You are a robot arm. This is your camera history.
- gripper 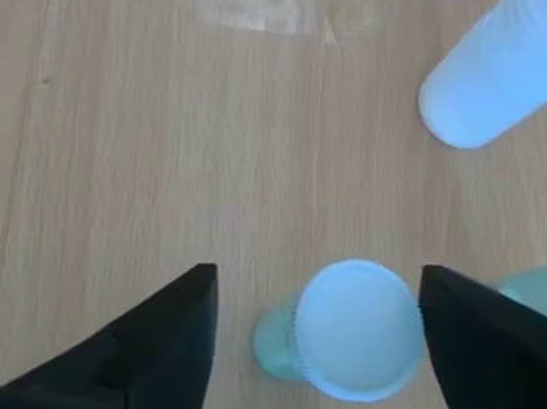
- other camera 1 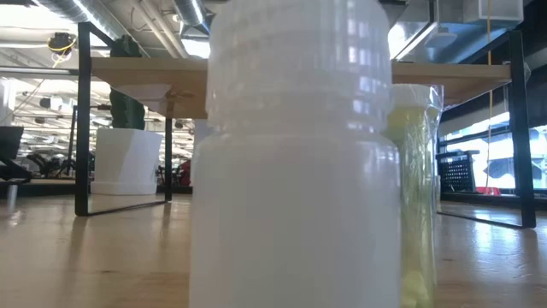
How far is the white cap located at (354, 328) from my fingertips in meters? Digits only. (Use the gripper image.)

0.015

